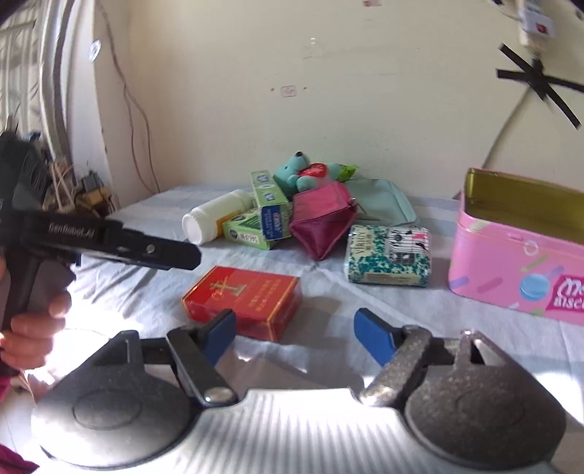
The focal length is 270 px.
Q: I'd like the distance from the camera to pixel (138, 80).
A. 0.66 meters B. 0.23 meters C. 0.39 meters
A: A
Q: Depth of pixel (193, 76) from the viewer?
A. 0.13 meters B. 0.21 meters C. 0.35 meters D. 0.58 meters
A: D
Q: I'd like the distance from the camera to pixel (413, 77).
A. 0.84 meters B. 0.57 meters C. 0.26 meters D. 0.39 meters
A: D
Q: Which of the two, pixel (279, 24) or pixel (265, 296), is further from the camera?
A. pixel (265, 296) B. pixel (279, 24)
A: B
